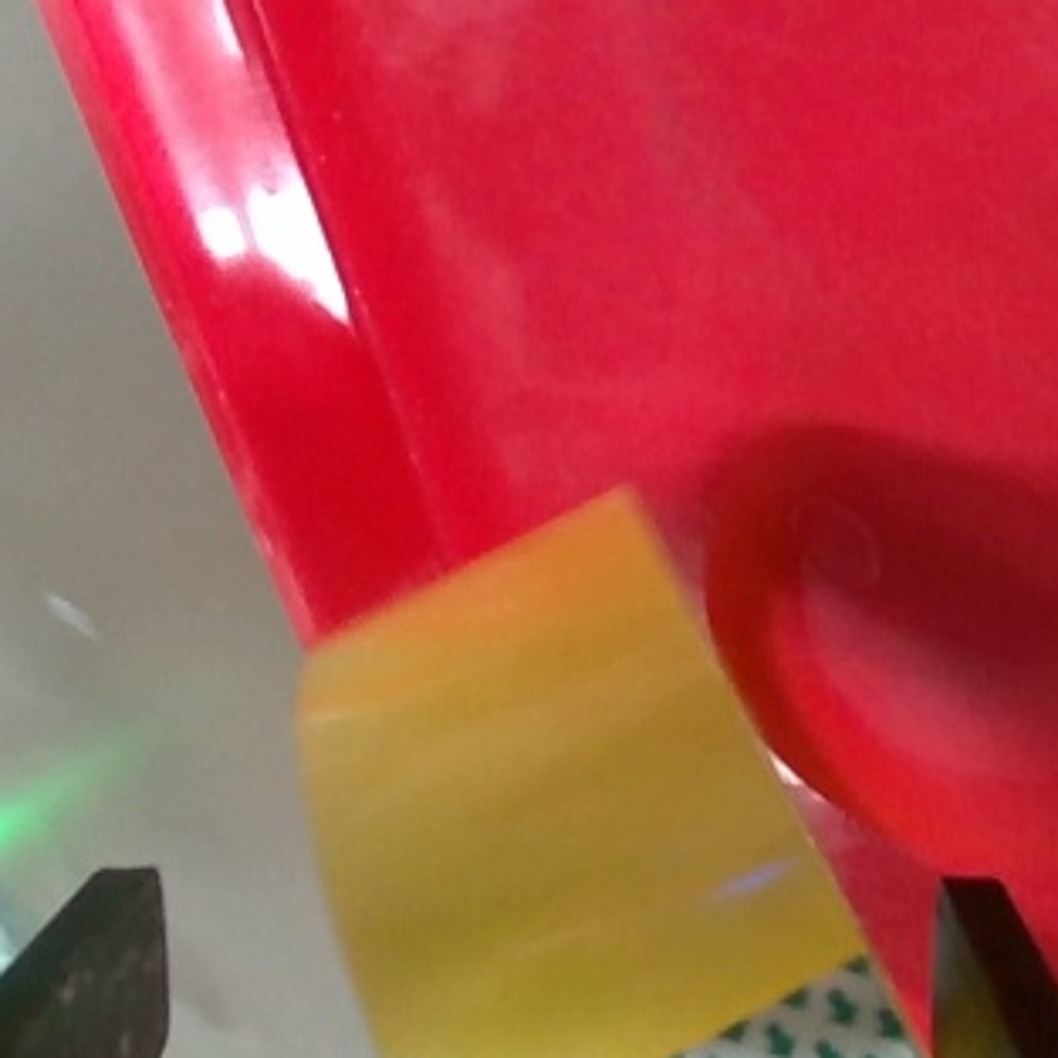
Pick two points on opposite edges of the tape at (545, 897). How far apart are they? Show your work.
True size ≈ 5.5 cm
Edges: (379, 1050), (808, 836)
Apparent size = √((808 − 379)² + (1050 − 836)²) = 479 px
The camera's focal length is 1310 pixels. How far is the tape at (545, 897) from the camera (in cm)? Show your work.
Distance = focal length × true size / apparent size = 1310 × 5.5 / 479 = 15.0 cm
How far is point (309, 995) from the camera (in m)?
0.562
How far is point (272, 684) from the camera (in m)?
0.406
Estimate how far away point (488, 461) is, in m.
0.261
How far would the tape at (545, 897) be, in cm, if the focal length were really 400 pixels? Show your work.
Distance = focal length × true size / apparent size = 400 × 5.5 / 479 = 4.6 cm
